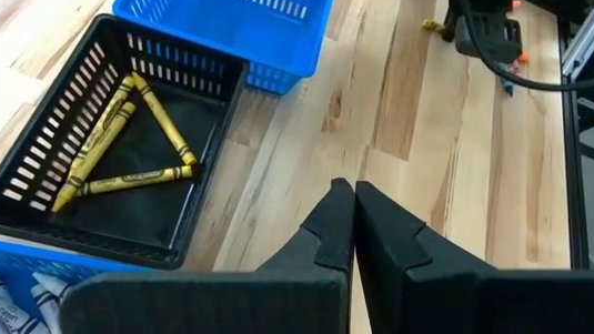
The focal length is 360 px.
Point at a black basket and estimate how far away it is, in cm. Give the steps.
Position in the image: (32, 181)
Edge pixels: (72, 249), (148, 29)
Apparent size = √((148 - 72)² + (249 - 29)²) = 233 px
Actual size ≈ 15.6 cm
Depth = focal length · actual size / apparent size = 360 · 15.6 / 233 = 24.1 cm
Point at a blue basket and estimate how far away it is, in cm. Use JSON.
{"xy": [288, 34], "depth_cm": 35.7}
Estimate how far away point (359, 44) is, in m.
0.381
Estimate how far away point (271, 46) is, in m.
0.348
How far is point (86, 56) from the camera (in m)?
0.246
